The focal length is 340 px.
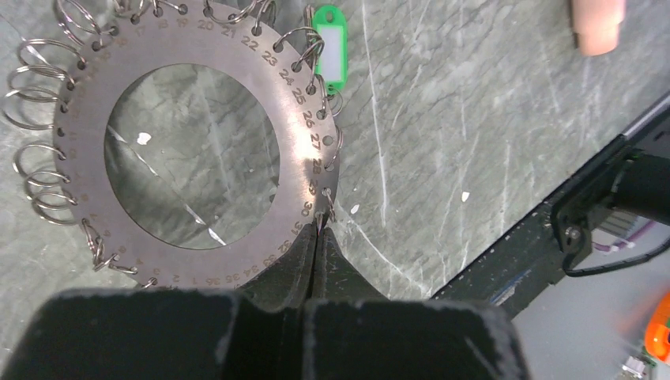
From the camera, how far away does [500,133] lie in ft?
0.94

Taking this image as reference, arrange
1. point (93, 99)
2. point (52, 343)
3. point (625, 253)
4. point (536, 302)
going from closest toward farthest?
1. point (52, 343)
2. point (93, 99)
3. point (536, 302)
4. point (625, 253)

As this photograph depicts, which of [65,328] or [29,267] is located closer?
[65,328]

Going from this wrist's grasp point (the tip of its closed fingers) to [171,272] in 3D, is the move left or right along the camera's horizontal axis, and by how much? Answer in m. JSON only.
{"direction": "left", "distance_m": 0.076}

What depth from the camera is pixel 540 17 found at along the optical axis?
10.26 inches

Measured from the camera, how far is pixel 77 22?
15.5cm

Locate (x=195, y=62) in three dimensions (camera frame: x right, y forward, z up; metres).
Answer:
(-0.068, 0.165, 0.063)

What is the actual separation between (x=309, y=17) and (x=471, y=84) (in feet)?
0.44

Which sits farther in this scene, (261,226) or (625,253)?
(625,253)

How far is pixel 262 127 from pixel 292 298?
0.15 metres

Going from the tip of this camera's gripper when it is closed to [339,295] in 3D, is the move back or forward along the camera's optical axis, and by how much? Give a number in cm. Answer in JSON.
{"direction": "back", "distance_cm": 7.2}

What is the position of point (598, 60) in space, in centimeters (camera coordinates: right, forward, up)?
(23.8, 30.4, 11.8)

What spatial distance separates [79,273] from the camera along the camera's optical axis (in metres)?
0.19

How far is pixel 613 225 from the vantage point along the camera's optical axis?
403 mm

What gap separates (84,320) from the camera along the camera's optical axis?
3.2cm

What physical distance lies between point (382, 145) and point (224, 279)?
13.9 cm

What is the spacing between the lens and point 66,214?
17.9cm

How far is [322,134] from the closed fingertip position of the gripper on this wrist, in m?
0.05

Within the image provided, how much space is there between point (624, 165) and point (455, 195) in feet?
0.69

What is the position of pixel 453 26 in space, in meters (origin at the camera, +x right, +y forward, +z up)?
(0.082, 0.233, 0.114)

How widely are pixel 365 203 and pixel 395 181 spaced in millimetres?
29

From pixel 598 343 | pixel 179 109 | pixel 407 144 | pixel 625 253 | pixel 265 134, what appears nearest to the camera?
pixel 179 109

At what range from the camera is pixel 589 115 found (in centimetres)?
32.5

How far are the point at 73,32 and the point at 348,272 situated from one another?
168 mm

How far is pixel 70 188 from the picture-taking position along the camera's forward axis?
0.560ft

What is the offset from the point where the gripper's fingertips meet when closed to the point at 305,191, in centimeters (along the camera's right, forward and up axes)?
(-0.8, 1.7, 1.8)

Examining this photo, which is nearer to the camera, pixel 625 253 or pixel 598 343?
pixel 625 253
